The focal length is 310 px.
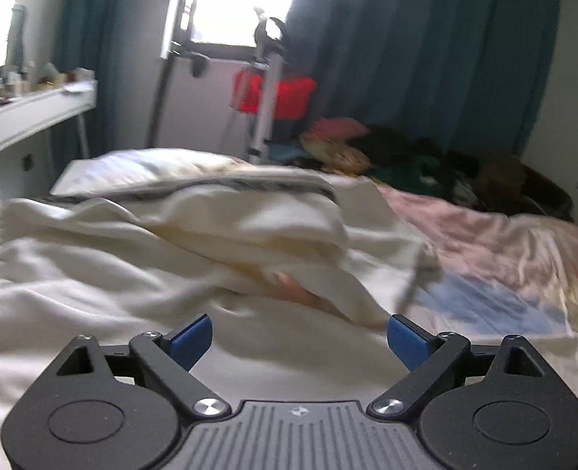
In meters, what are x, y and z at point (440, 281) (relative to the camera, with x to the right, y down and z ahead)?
(0.264, 0.081, 0.482)

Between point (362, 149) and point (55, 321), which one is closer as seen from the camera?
point (55, 321)

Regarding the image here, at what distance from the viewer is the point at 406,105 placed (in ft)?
5.118

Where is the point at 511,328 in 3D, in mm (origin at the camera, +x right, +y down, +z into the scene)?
(380, 159, 402)

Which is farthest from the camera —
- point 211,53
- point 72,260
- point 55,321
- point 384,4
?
point 211,53

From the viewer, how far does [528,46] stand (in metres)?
1.233

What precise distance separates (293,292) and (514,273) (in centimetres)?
54.2

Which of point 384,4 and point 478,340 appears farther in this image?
point 384,4

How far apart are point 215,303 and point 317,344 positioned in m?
0.120

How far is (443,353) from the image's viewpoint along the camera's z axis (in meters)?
0.079

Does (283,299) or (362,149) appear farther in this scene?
(362,149)

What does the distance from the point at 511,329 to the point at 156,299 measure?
1.765 feet

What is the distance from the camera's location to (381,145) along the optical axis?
138.4cm

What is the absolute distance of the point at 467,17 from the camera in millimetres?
1231

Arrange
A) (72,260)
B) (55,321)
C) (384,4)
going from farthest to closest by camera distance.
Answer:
1. (384,4)
2. (72,260)
3. (55,321)

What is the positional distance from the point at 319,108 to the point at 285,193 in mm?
1400

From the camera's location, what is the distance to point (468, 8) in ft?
3.922

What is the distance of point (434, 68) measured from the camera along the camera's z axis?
4.696ft

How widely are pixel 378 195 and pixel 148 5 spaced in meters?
1.856

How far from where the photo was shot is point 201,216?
371mm

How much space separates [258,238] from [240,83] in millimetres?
1183

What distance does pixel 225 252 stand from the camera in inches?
14.40

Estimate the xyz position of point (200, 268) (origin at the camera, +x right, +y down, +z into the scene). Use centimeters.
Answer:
(-10.9, 4.0, 36.4)
